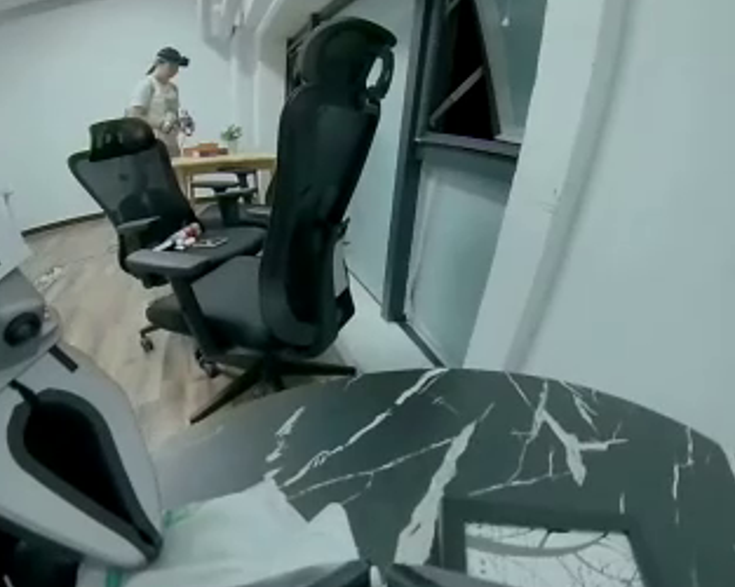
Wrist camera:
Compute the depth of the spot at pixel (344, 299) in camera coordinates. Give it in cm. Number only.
110.2
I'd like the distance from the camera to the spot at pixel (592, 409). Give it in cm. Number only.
31.2
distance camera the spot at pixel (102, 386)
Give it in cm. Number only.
15.8
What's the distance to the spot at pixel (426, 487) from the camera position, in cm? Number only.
22.1
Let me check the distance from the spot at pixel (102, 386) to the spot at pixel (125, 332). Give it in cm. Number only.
191.2
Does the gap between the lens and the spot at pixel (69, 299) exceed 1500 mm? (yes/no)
Yes
